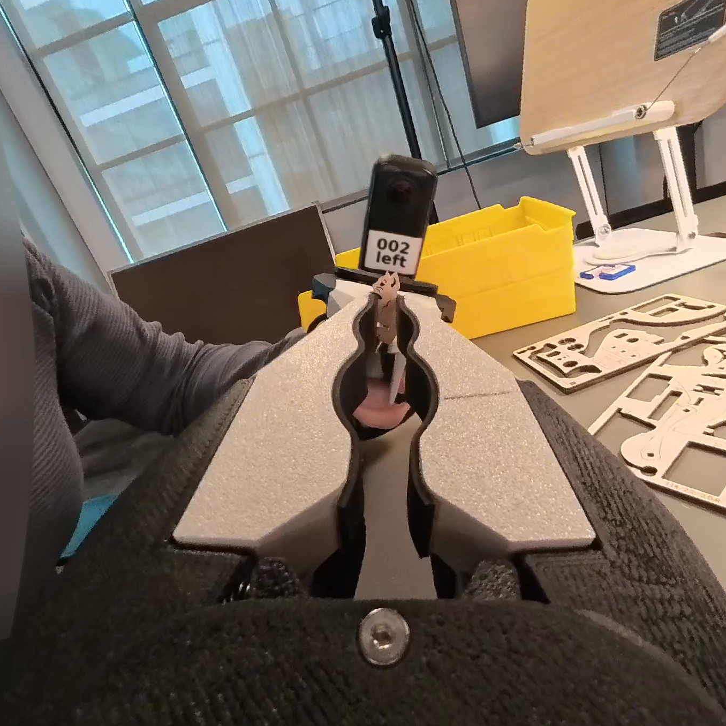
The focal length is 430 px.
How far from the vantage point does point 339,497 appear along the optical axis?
7.2 cm

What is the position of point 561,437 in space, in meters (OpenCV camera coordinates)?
(0.038, 0.014, 0.080)

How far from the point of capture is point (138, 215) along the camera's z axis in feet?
9.72

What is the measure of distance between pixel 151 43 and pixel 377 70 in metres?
1.35

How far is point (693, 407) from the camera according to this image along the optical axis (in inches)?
9.98

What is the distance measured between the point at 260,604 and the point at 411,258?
284 millimetres

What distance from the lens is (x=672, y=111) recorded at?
1.194ft

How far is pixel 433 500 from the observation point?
7.1 cm

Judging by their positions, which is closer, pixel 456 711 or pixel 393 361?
pixel 456 711

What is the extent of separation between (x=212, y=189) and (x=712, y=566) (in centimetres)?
315.6

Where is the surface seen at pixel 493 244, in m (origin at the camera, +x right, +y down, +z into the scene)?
(0.126, -0.113, 0.398)

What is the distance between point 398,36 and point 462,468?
305.6 centimetres

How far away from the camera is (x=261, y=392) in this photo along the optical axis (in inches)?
3.73

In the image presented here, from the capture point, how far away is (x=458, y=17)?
1177 mm

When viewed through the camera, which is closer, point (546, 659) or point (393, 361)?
point (546, 659)

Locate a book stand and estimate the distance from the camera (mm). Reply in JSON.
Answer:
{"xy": [653, 19], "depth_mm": 373}

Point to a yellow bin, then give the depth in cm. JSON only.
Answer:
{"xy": [486, 263], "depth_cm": 40.8}

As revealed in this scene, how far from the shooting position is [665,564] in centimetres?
6.0
